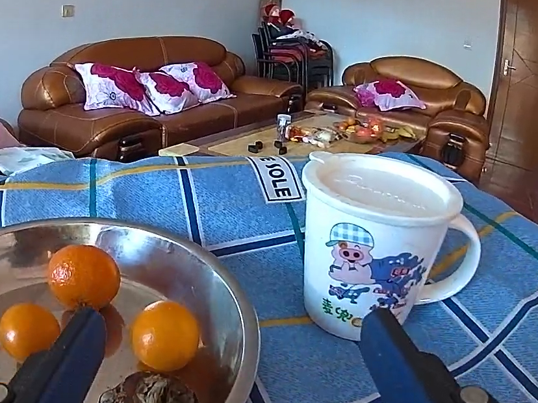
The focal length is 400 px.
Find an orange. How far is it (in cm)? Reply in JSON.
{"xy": [167, 334], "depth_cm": 20.0}
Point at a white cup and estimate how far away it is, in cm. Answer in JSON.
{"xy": [380, 217], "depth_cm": 18.8}
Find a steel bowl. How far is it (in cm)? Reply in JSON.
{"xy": [0, 267], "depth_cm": 25.7}
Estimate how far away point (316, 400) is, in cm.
19.1
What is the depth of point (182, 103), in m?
2.53
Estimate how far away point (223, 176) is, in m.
0.33
